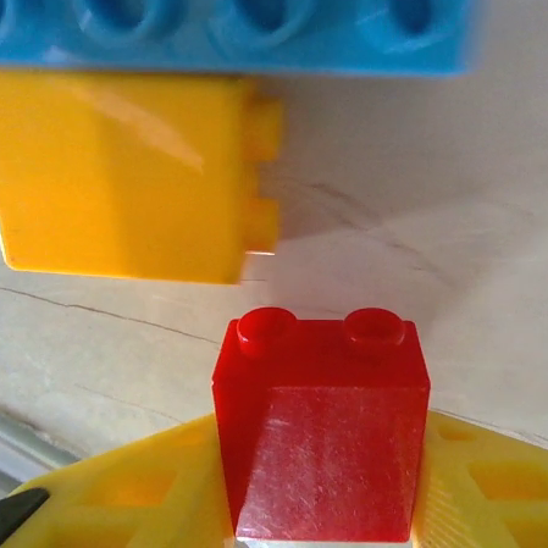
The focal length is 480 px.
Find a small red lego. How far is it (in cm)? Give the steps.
Location: (320, 398)
Opposite edges: (217, 423), (423, 426)
Apparent span = √((423 − 217)² + (426 − 423)²) = 206 px
True span ≈ 3.1 cm
Depth = focal length × true span ÷ apparent span = 480 × 3.1 ÷ 206 = 7.2 cm
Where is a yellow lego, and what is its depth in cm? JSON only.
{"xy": [121, 175], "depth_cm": 6.9}
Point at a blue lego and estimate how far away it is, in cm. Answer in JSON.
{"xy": [347, 17], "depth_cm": 5.4}
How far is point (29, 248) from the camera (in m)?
0.076
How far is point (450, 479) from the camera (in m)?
0.065
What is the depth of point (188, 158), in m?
0.068
